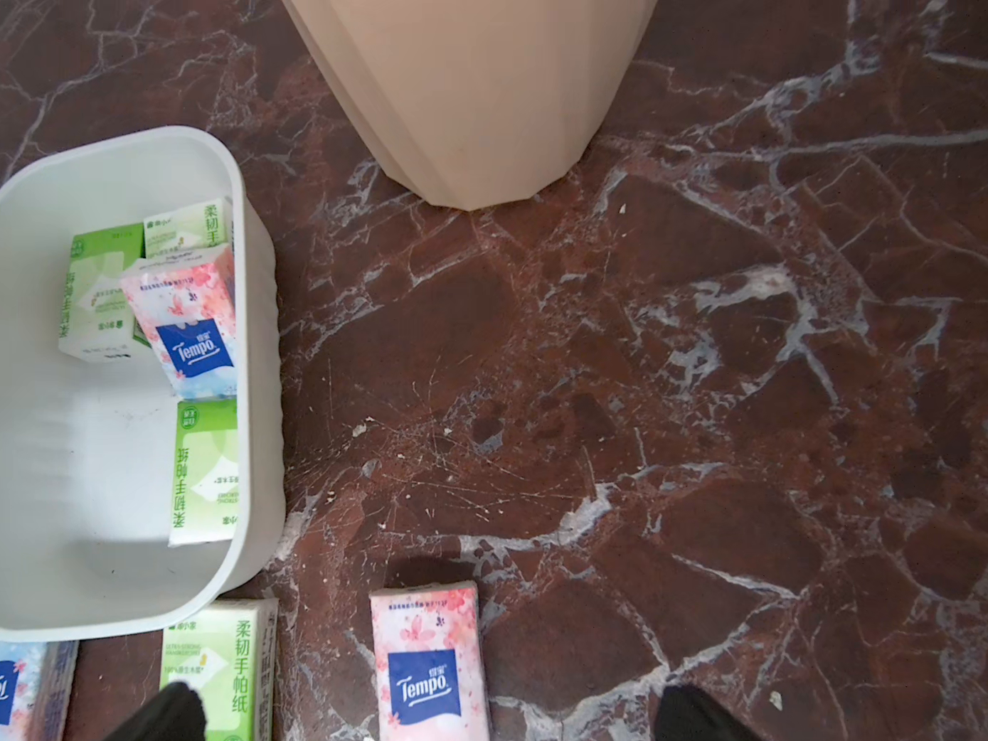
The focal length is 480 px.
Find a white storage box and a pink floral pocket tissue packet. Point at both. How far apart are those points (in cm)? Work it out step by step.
White storage box: pixel (62, 563), depth ≈ 28.3 cm
Pink floral pocket tissue packet: pixel (427, 658), depth ≈ 22.6 cm
Offset in the image plane ≈ 21.7 cm
Depth offset = 28.3 − 22.6 = 5.7 cm
Total distance = √(offset in the image plane² + depth offset²) = √(21.7² + 5.7²) = 22.4 cm
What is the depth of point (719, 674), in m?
0.23
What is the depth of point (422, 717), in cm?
22.3
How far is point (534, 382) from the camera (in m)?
0.27
